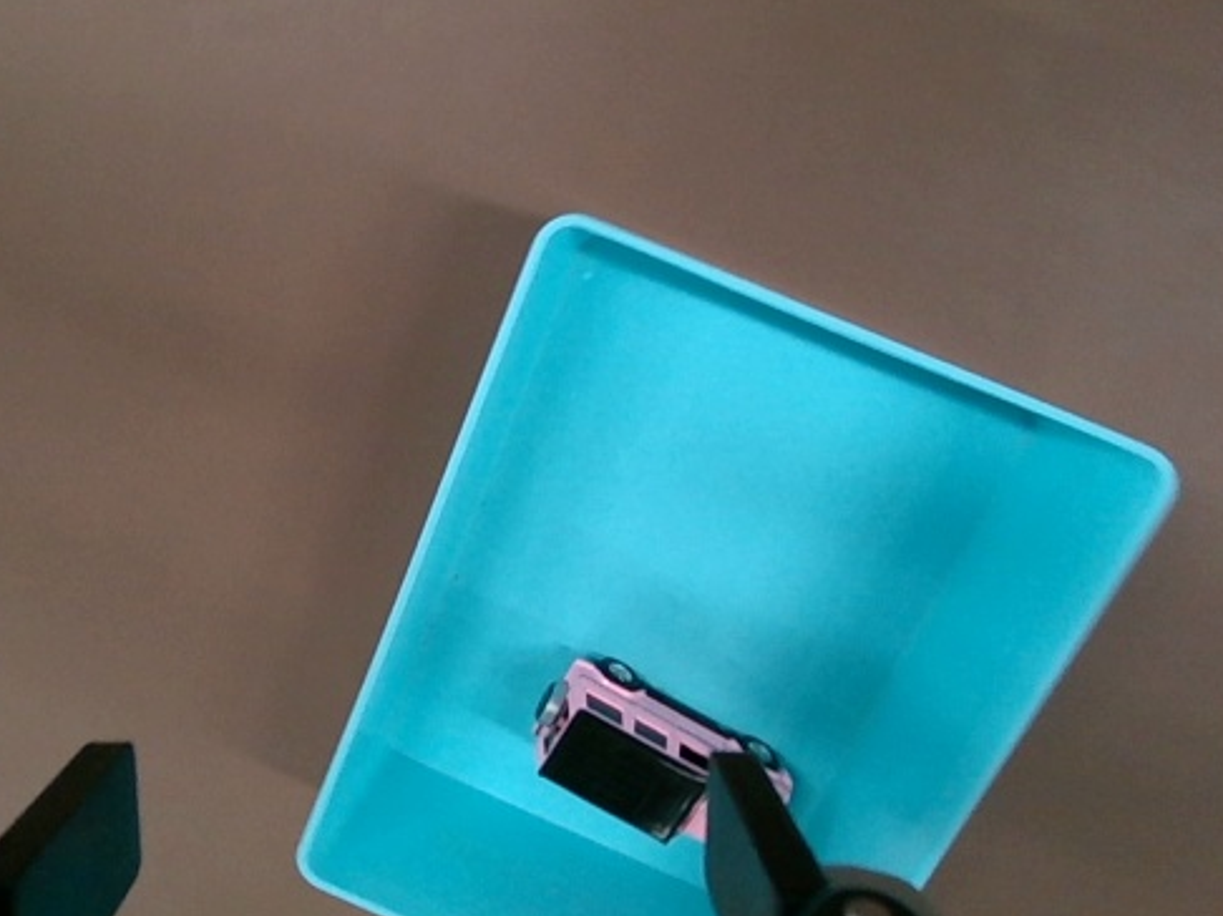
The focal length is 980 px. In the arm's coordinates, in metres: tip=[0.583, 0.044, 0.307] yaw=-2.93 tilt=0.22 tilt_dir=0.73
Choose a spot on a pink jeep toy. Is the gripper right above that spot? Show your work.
Pink jeep toy: pixel (660, 758)
Spot straight below the gripper: (586, 399)
Gap right in the picture ≈ 0.040 m
Gap up in the picture ≈ -0.158 m
Picture right, in the arm's axes = (cos(yaw), sin(yaw)) = (cos(-2.93), sin(-2.93)) = (-0.978, -0.210)
Picture up, in the arm's axes = (-sin(yaw), cos(yaw)) = (0.210, -0.978)
Move = gap right × picture right + gap up × picture up = 0.040 × (-0.978, -0.210) + (-0.158) × (0.210, -0.978) = (-0.072, 0.146) m
New position = tip + move = (0.583, 0.044) + (-0.072, 0.146) = (0.511, 0.190) m
Length of the move = √((-0.072)² + 0.146²) = 0.163 m
Lined up (within 0.02 m)? 0.163 ≥ 0.02, so no
